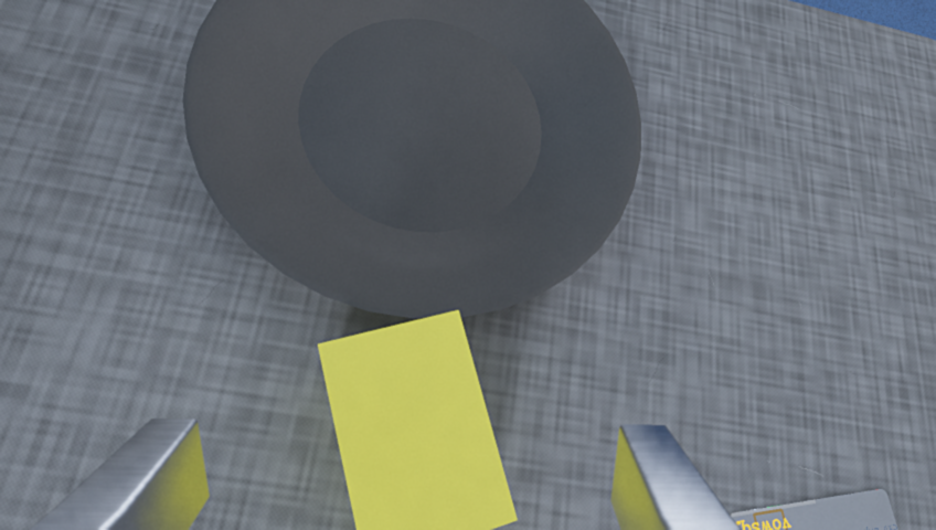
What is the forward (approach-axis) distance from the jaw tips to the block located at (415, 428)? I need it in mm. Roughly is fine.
68

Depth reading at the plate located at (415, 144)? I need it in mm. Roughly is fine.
277

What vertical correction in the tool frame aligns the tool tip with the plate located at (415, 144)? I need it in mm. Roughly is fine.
up: 39

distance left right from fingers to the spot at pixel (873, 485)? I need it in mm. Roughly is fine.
right: 208

